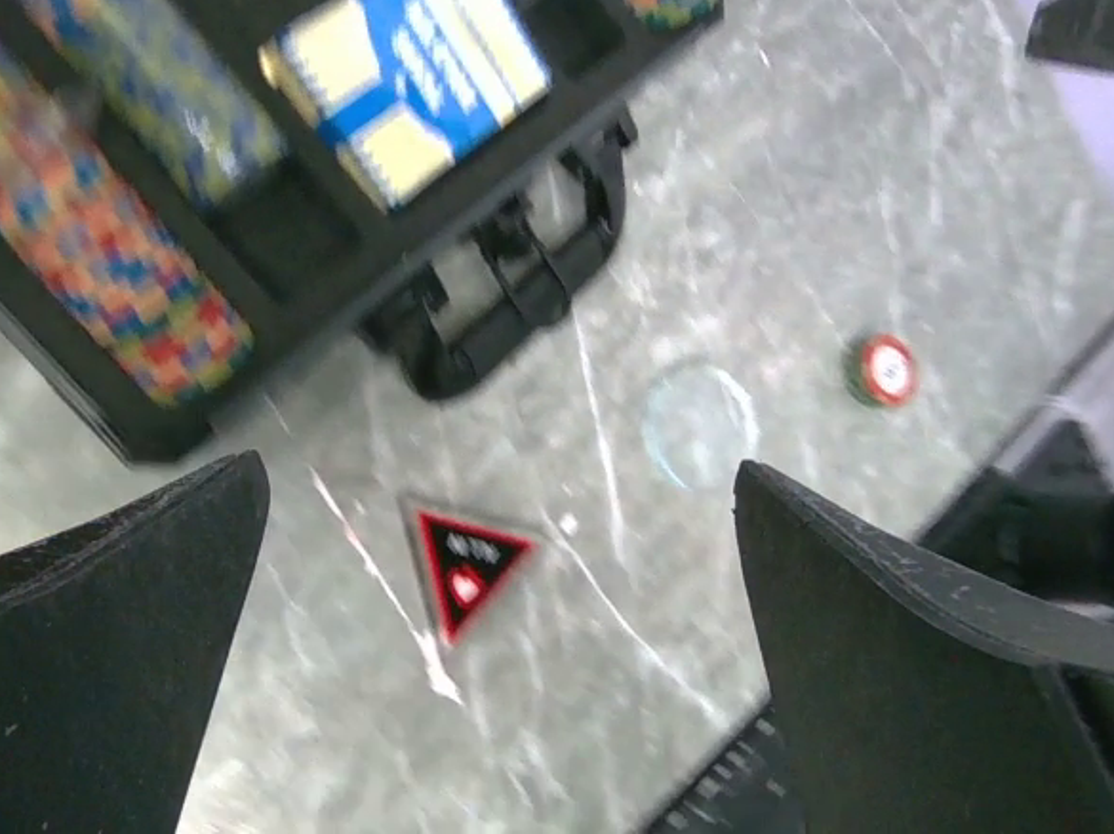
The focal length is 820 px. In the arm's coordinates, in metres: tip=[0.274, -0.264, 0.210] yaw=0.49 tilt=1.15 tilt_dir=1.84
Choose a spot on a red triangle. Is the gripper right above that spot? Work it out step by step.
Red triangle: at (473, 556)
Going straight down, the gripper lands at: (287, 517)
Error right in the image ~ 0.077 m
Error up in the image ~ -0.014 m
Image right, in the arm's axes = (cos(yaw), sin(yaw)) = (cos(0.49), sin(0.49)) = (0.882, 0.471)
Image up, in the arm's axes = (-sin(yaw), cos(yaw)) = (-0.471, 0.882)
Move = error right * image right + error up * image up = 0.077 * (0.882, 0.471) + (-0.014) * (-0.471, 0.882) = (0.075, 0.024) m
Goal = tip + move = (0.274, -0.264) + (0.075, 0.024) = (0.349, -0.240) m
Length of the move = sqrt(0.075**2 + 0.024**2) = 0.079 m
Lined up (within 0.02 m)? 0.079 >= 0.02, so no
